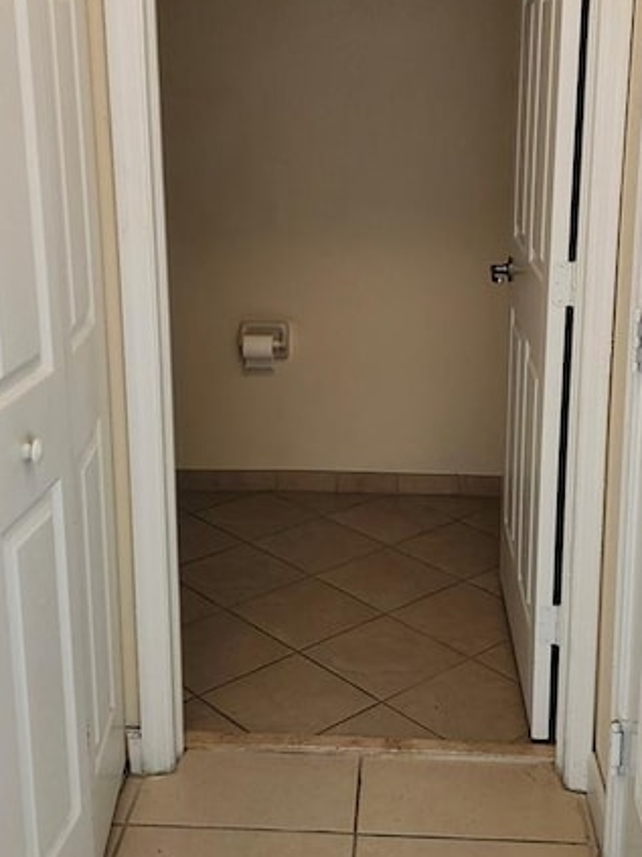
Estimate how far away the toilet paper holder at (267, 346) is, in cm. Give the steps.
Opposite edges: (237, 346), (290, 346)
Real size ≈ 18.0 cm
Size in the image = 290 - 237 = 53 px
Focal length ≈ 1150 px
Distance from the camera = focal length × real size / size in the image = 1150 × 18.0 / 53 = 390.6 cm
